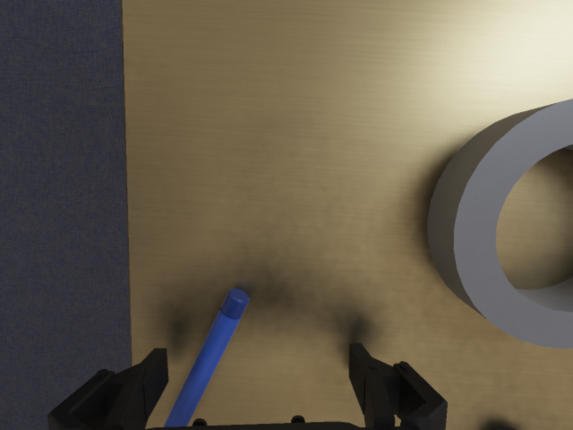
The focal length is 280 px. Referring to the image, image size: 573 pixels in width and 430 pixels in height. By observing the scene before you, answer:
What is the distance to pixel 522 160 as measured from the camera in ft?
0.380

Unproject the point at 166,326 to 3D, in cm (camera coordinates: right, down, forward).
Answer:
(-6.9, 6.3, 15.7)

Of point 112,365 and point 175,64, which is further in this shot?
point 112,365

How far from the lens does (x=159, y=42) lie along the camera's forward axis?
13.4 centimetres

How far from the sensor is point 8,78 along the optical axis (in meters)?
0.871

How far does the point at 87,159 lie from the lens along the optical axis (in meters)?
0.905

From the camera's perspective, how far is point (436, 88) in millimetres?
135

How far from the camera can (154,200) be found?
0.479 ft

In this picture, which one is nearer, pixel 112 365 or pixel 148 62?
pixel 148 62

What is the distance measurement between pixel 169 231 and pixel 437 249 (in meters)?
0.139

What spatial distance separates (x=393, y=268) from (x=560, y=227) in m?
0.088

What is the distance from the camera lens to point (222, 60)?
13.5 cm

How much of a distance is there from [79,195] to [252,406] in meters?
1.032

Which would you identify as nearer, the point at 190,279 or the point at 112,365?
the point at 190,279

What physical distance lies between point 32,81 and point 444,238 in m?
1.227

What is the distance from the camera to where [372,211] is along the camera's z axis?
0.474ft

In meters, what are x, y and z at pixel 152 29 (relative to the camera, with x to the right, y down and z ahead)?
(-0.065, -0.090, 0.133)
